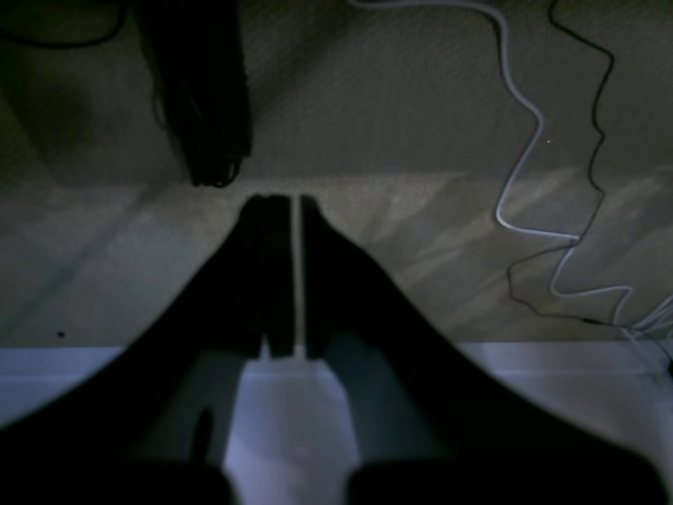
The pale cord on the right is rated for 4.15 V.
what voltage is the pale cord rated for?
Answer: The pale cord is rated for 4.15 V.
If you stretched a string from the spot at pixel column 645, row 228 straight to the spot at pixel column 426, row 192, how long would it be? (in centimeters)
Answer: around 50.8 centimeters
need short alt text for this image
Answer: Dark gripper near thin loose cords
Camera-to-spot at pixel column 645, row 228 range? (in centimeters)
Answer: around 89.7 centimeters
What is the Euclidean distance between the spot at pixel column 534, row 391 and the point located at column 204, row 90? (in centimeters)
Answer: around 121.1 centimeters
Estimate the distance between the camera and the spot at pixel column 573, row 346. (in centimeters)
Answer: around 126.7 centimeters
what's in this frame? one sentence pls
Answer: A dim wrist-camera view of a dark gripper at the bottom, a black upright object at the upper left, and thin light and dark cords on the right against a grey-brown surface.
